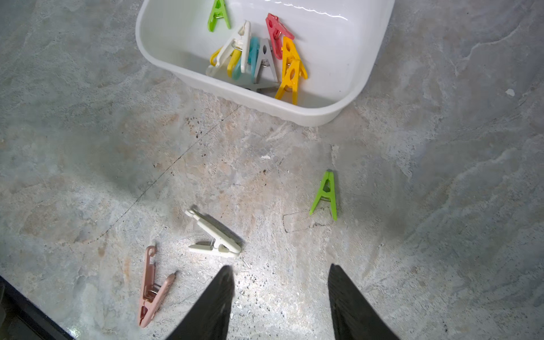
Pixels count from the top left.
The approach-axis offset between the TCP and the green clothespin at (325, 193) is 11.3 centimeters.
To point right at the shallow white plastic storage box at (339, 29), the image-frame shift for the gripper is up.
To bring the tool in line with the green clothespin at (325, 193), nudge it right.
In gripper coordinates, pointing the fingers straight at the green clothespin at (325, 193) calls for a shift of 5.2 centimeters to the right and 2.8 centimeters down.
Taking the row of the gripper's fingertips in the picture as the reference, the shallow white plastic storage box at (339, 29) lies above it.
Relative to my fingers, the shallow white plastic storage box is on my right.
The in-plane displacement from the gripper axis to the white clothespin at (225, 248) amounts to 5.9 centimeters to the left and 8.4 centimeters down.
